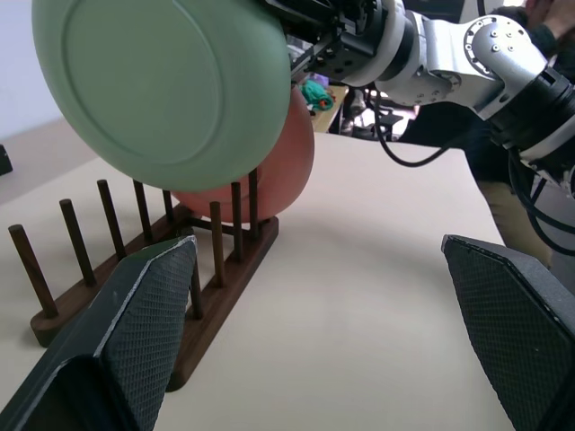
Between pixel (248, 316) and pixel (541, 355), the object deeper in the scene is pixel (248, 316).
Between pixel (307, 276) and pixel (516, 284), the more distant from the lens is pixel (307, 276).
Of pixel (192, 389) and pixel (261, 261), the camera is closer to pixel (192, 389).
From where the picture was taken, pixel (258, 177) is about 34 centimetres away.
